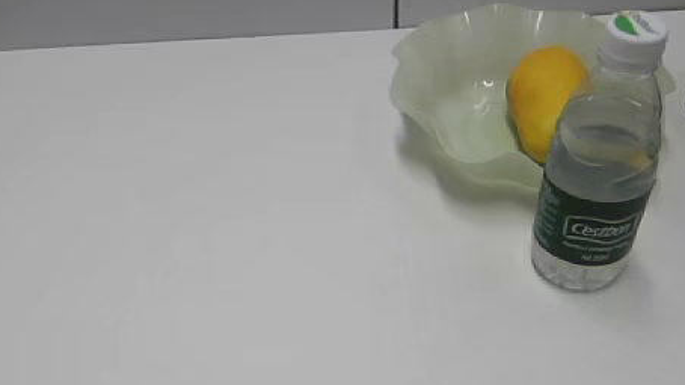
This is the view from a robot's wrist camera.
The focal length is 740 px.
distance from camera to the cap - 0.37 metres
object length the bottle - 0.17 metres
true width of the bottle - 0.06 metres
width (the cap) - 0.03 metres
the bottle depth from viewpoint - 0.41 metres
